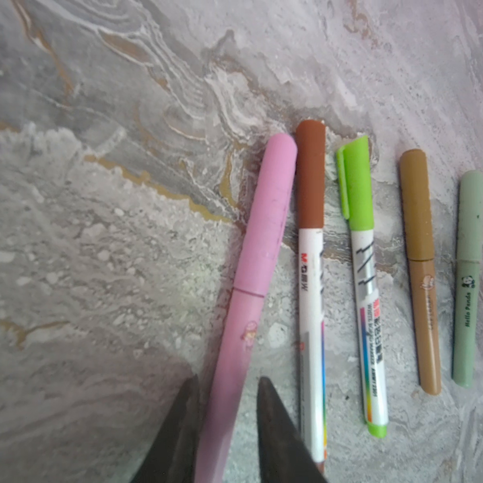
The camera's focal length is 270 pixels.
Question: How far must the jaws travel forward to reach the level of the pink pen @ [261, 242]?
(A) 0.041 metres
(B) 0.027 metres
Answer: (B)

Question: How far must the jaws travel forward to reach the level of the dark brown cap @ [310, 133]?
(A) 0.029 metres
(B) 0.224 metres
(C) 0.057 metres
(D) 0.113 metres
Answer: (C)

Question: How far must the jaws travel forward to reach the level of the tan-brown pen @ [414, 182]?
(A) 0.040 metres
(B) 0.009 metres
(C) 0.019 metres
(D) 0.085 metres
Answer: (D)

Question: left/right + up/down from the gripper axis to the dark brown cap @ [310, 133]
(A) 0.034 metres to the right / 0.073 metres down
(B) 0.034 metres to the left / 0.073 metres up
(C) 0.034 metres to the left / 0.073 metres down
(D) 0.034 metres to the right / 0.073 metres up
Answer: (D)

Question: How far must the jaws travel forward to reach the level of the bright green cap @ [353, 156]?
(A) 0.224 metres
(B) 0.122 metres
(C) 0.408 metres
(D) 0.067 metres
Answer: (D)

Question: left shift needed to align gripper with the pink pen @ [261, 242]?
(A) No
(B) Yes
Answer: (A)

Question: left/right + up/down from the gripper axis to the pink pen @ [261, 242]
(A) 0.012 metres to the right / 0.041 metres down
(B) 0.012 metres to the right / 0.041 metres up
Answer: (B)

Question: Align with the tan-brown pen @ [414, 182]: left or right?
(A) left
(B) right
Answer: (B)

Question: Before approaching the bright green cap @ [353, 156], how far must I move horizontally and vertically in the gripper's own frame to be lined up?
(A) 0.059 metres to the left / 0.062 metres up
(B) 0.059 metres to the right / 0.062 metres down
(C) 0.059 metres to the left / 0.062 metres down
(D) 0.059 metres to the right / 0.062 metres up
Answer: (D)

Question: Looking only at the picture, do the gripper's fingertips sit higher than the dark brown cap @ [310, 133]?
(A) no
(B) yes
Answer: (A)

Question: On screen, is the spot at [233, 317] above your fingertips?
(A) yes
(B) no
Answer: (A)

